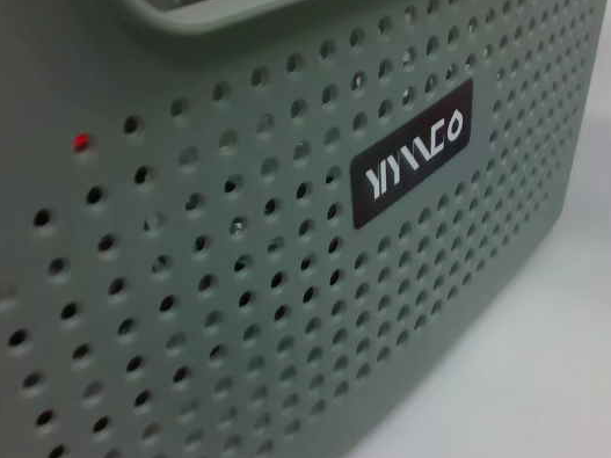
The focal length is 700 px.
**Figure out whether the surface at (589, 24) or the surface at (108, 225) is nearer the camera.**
The surface at (108, 225).

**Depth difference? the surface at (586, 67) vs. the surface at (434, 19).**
11.4 cm.

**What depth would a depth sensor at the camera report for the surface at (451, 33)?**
19.7 cm.

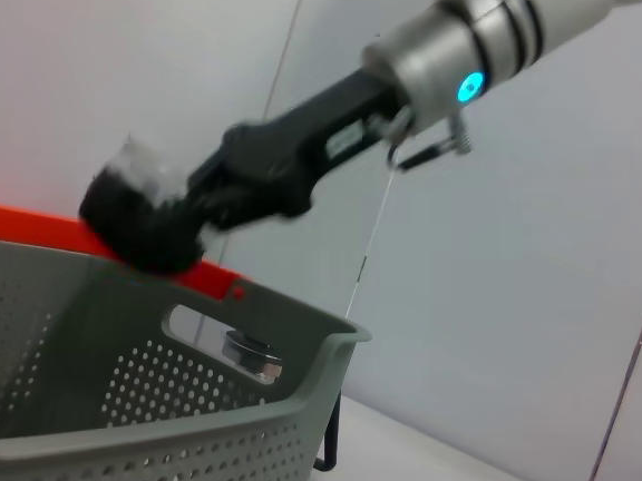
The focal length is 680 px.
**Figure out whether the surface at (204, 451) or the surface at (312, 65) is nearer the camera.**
The surface at (204, 451).

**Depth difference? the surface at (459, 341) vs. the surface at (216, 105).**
35.0 cm.

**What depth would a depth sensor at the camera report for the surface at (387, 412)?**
102.0 cm.

